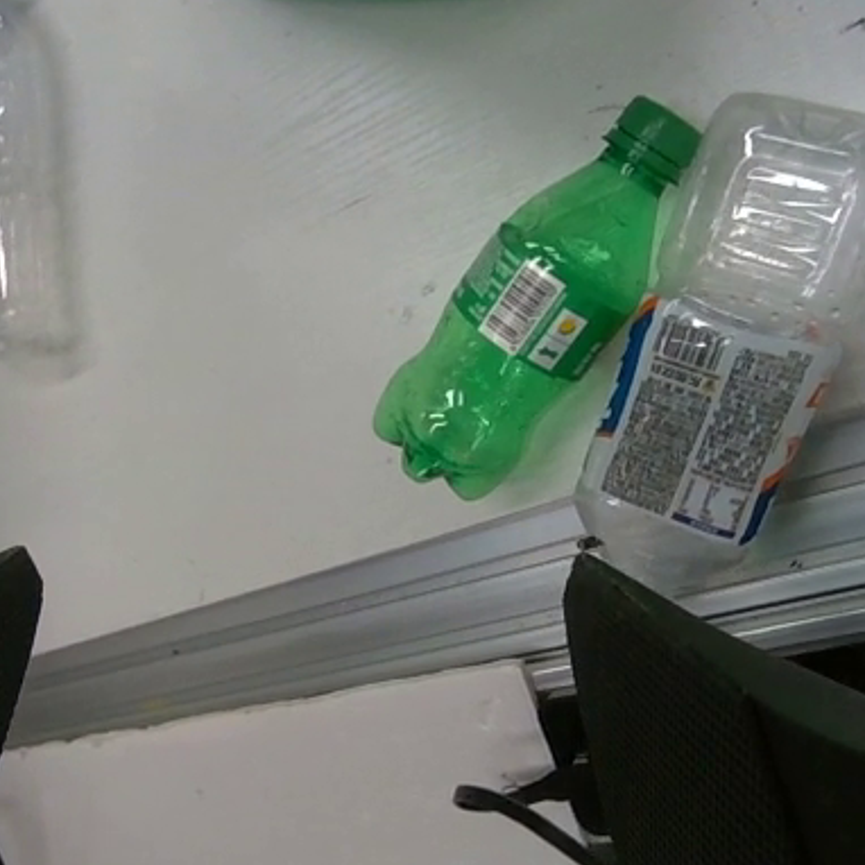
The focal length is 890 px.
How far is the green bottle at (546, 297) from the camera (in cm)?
32.0
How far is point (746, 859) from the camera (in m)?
0.081
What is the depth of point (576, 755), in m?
0.405
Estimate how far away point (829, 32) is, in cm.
30.7
